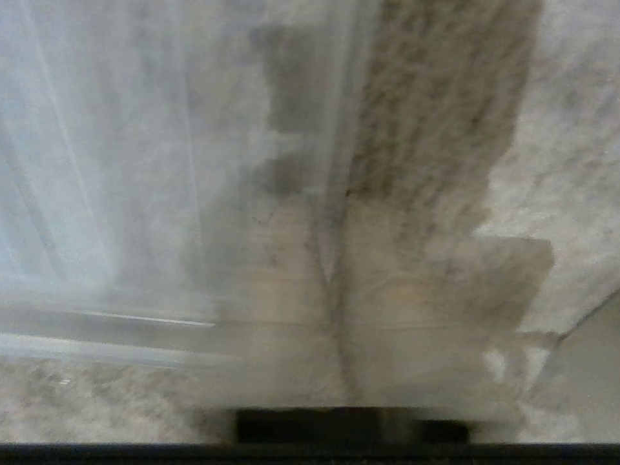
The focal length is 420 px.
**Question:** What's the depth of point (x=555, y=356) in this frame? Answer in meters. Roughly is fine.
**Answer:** It's about 0.16 meters away.

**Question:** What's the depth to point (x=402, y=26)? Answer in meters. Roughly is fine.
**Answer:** About 0.09 meters.

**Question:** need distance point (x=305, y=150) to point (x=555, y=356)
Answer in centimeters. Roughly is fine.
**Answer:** Roughly 13 centimeters.

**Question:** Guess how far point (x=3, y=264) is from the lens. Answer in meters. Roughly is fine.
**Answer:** I'd estimate 0.13 meters.

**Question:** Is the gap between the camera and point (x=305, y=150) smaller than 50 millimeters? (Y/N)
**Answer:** N

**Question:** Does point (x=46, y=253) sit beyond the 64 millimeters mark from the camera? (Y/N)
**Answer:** Y

